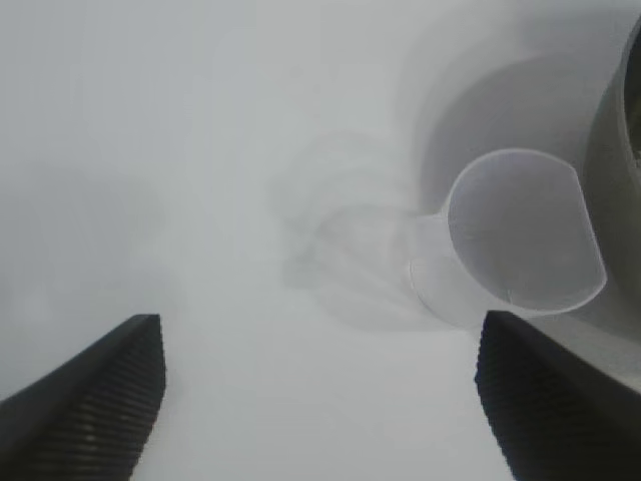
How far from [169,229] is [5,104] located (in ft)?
0.425

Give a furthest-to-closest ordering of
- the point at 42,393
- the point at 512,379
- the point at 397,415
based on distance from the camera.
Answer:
1. the point at 397,415
2. the point at 512,379
3. the point at 42,393

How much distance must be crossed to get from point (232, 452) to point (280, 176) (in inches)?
6.10

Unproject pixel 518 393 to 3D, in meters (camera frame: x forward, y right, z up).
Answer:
(0.104, 0.038, -0.033)

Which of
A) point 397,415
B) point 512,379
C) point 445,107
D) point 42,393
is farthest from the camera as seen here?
point 445,107

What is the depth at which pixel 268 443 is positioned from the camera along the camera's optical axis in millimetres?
269

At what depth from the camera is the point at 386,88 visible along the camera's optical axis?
1.106ft

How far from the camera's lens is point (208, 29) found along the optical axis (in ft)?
1.122

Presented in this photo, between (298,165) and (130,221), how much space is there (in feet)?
0.340

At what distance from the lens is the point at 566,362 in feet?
0.310

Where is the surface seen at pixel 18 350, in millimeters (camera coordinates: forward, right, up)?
(274, -162, -65)

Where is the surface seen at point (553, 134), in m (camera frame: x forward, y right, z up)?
(0.332, 0.145, 0.059)

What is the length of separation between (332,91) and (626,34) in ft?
0.693

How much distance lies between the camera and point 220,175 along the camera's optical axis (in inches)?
12.28

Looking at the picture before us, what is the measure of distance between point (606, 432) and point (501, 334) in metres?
0.037

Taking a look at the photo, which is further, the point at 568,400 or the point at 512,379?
the point at 512,379

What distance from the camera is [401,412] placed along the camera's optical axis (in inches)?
10.95

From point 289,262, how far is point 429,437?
0.121 meters

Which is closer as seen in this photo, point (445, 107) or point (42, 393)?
point (42, 393)

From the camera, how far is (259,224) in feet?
0.998

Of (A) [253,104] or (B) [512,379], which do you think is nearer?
(B) [512,379]

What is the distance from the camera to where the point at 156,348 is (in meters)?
0.118

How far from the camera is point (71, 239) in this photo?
294 mm
